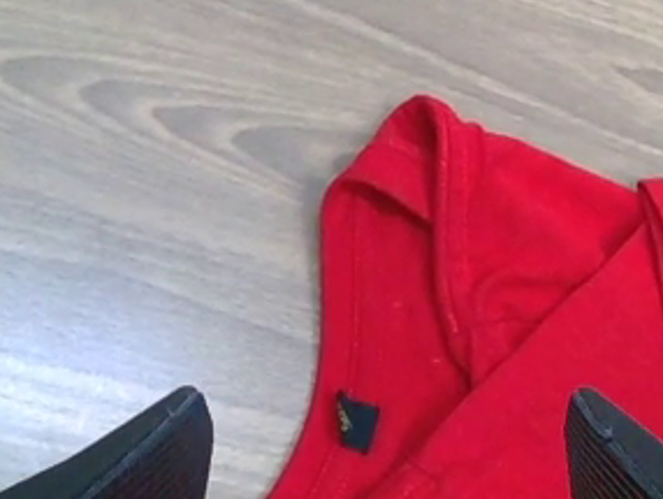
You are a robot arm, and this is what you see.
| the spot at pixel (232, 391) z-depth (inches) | 11.7 |
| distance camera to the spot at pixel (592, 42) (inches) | 14.2 |
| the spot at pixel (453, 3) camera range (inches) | 13.8 |
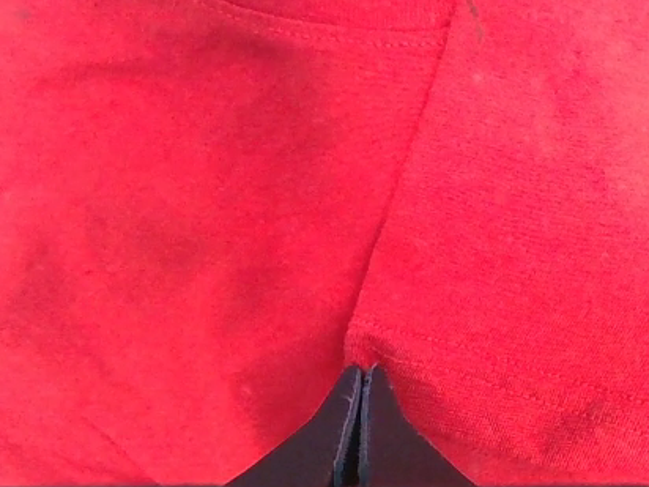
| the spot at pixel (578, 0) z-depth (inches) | 5.1 |
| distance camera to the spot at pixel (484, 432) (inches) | 5.5 |
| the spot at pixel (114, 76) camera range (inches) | 6.3 |
